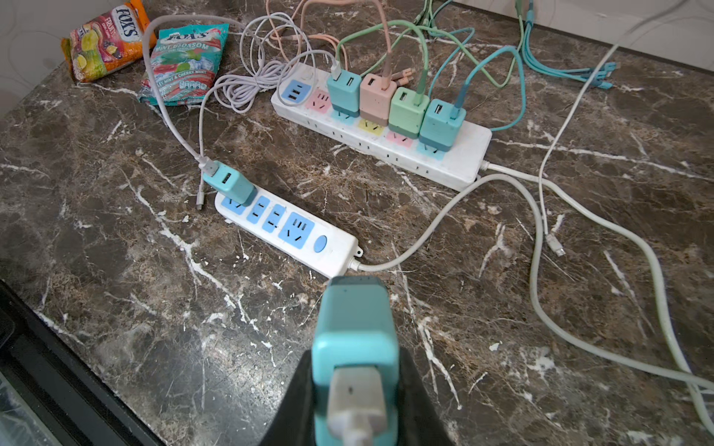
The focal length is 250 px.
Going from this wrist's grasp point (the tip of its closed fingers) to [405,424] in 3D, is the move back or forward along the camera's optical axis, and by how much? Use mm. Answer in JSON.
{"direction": "back", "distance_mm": 34}

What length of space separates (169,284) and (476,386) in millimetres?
377

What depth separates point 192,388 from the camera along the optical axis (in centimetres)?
27.8

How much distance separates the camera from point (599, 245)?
0.937 ft

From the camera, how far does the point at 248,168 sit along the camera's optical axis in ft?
1.192

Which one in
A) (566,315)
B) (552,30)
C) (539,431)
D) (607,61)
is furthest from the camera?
(552,30)

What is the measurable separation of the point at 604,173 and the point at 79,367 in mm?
676

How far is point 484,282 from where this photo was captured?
0.285 metres

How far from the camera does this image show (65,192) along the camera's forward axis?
1.244 ft

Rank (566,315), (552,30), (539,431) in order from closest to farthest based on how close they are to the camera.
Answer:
(539,431) → (566,315) → (552,30)

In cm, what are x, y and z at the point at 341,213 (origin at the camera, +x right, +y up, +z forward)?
(-2.0, 0.9, 32.8)

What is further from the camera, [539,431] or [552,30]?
[552,30]

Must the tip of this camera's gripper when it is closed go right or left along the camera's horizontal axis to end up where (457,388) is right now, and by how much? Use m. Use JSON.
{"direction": "right", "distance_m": 0.103}

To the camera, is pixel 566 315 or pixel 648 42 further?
pixel 648 42

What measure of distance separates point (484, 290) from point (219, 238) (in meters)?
0.334

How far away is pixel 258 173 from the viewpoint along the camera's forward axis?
0.359 m

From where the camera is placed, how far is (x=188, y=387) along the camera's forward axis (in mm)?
279

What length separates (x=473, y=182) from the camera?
297 millimetres

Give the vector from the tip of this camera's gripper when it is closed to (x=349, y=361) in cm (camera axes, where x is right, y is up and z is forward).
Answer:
(-0.1, 1.3, -2.4)

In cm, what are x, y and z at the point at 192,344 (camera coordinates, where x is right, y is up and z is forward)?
(-19.3, -13.6, 29.3)

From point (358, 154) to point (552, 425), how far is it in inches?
13.66

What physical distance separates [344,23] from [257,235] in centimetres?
38.6

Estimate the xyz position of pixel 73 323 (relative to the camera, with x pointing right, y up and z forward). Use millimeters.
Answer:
(-358, -121, 314)

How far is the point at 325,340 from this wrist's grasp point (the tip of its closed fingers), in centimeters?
3.1

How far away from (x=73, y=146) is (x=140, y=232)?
0.218m

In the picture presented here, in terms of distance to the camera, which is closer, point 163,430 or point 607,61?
point 163,430

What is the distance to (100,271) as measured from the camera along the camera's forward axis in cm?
33.3
